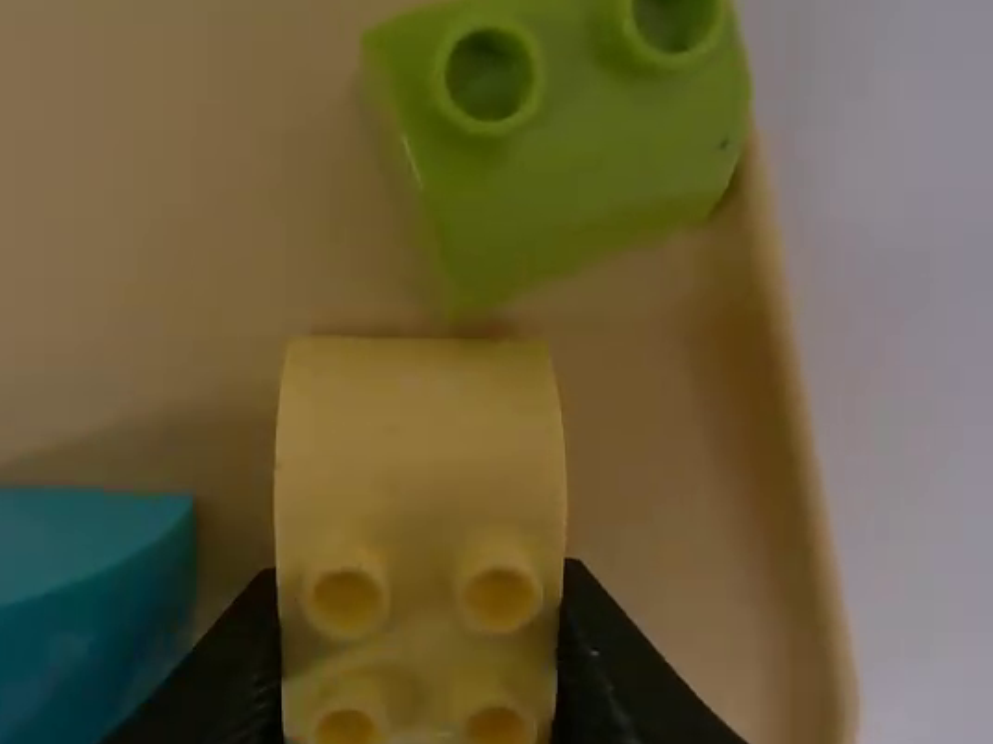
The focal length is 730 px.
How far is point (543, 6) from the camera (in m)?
0.064
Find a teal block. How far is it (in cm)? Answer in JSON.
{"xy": [50, 604], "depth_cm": 6.9}
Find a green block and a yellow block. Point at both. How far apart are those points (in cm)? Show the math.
Green block: pixel (567, 115), depth: about 6.7 cm
Yellow block: pixel (419, 450), depth: about 7.8 cm
Gap in the image plane: about 3.5 cm
Depth gap = 7.8 - 6.7 = 1.1 cm
Straight-line distance = sqrt(gap in the image plane^2 + depth gap^2) = sqrt(3.5^2 + 1.1^2) = 3.7 cm
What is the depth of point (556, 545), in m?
0.078
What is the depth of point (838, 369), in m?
0.108
